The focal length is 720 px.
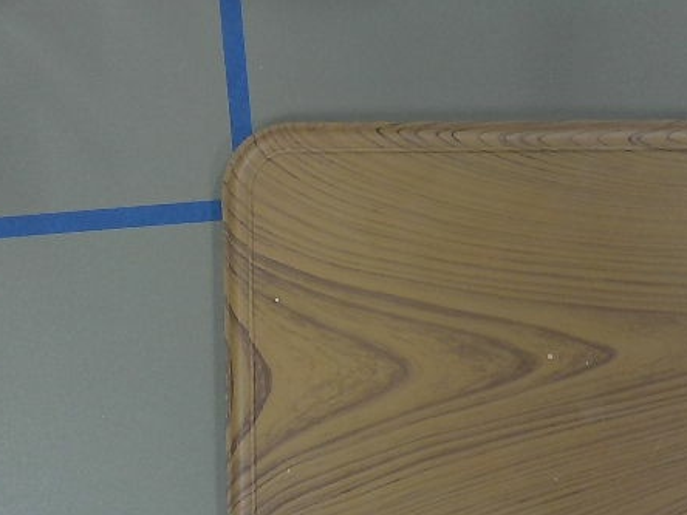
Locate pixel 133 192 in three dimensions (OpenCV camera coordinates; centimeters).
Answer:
(-10.0, -3.1, 33.9)

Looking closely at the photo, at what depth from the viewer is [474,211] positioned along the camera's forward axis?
1.107 feet

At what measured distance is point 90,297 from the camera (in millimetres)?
342

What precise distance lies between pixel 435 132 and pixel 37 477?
25.4 centimetres

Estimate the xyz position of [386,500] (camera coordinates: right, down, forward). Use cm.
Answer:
(2.0, 11.6, 34.7)

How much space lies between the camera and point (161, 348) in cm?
34.5

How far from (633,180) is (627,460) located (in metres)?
0.133

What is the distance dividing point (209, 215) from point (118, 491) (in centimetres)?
14.3

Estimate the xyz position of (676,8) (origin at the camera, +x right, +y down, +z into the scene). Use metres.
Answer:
(0.156, -0.117, 0.346)

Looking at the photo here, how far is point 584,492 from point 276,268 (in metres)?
0.182

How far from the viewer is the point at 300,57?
1.113ft

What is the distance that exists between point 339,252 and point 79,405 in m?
0.147

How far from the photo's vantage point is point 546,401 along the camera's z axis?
34.7 centimetres

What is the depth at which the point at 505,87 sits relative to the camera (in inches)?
13.57

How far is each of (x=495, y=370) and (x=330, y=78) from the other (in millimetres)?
159

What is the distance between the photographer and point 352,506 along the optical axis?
0.347m

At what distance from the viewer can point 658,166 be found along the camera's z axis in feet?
1.113

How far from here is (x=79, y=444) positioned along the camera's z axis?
13.63 inches
